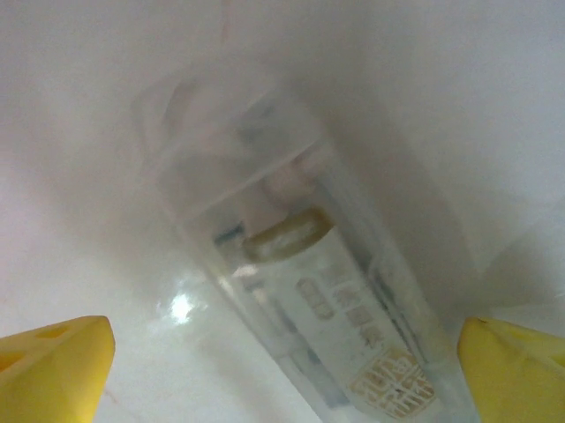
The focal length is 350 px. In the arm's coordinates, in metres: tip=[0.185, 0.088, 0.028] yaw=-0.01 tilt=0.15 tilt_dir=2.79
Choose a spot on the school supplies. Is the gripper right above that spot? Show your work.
School supplies: pixel (309, 308)
Going straight down, the gripper lands at: (285, 335)
Offset right in the picture: about 0.006 m
Offset up in the picture: about 0.013 m
Picture right, in the arm's axes = (cos(yaw), sin(yaw)) = (cos(-0.01), sin(-0.01)) = (1.000, -0.010)
Picture up, in the arm's axes = (-sin(yaw), cos(yaw)) = (0.010, 1.000)
Move = offset right * picture right + offset up * picture up = 0.006 * (1.000, -0.010) + 0.013 * (0.010, 1.000) = (0.006, 0.013) m
New position = tip + move = (0.185, 0.088) + (0.006, 0.013) = (0.191, 0.101) m
Distance to move = sqrt(0.006^2 + 0.013^2) = 0.014 m
Lined up (within 0.02 m)? 0.014 < 0.02, so yes
